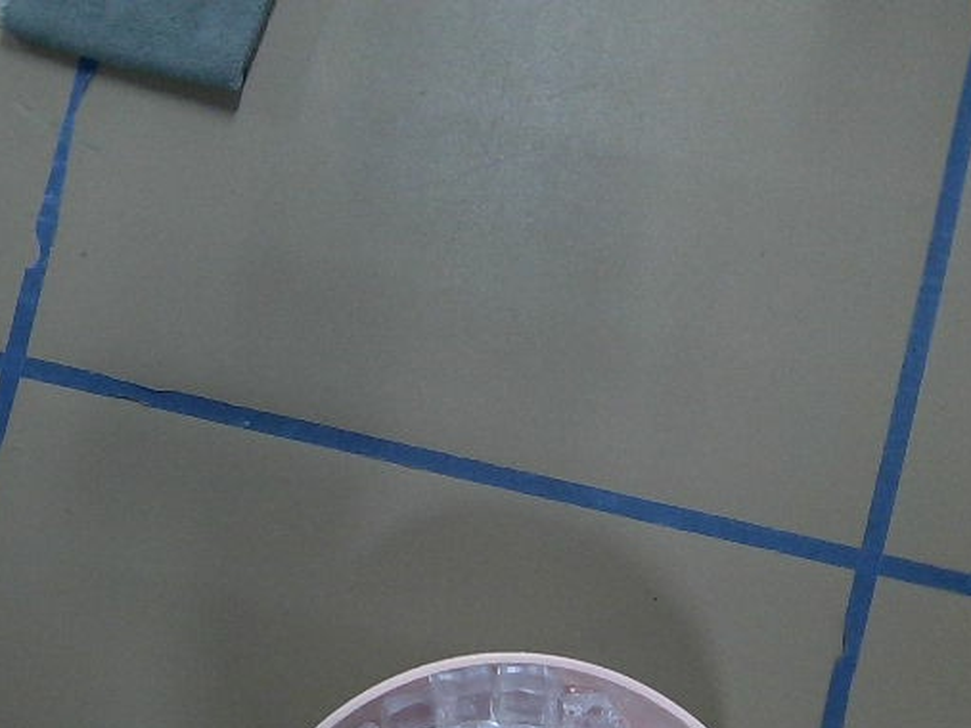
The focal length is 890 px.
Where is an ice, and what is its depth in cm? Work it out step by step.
Position in the image: (523, 694)
Edge pixels: (495, 691), (558, 699)
Span in the image = √((558 - 495)² + (699 - 691)²) = 64 px
Real span ≈ 2.5 cm
Depth = focal length · real span / span in the image = 890 · 2.5 / 64 = 34.8 cm
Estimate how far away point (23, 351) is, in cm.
41.5
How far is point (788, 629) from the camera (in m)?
0.402
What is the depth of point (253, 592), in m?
0.408
